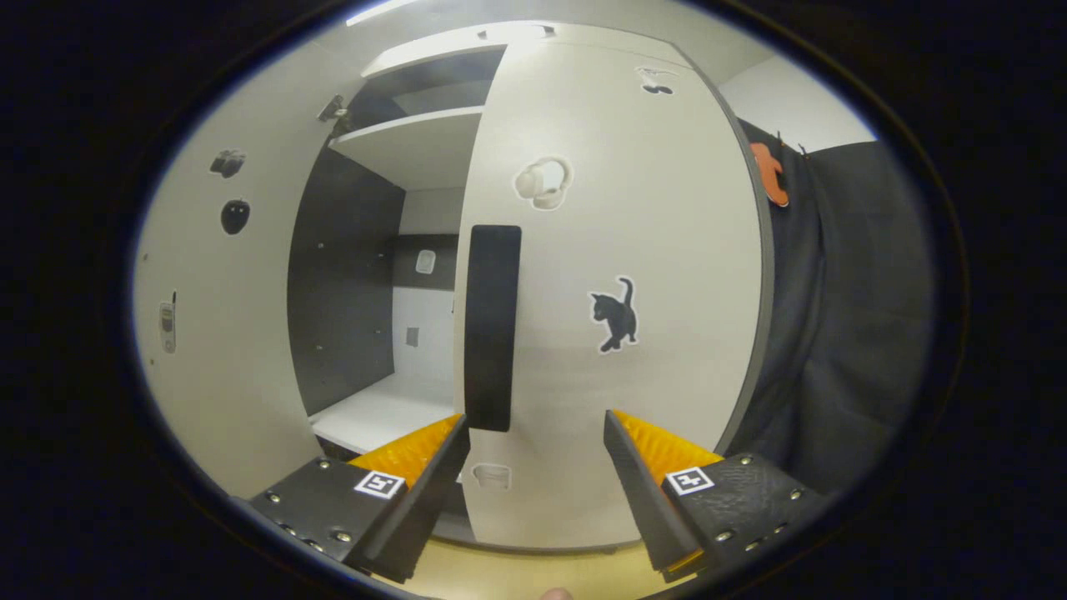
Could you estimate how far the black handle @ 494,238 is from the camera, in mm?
142 millimetres

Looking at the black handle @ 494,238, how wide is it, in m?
0.028 metres

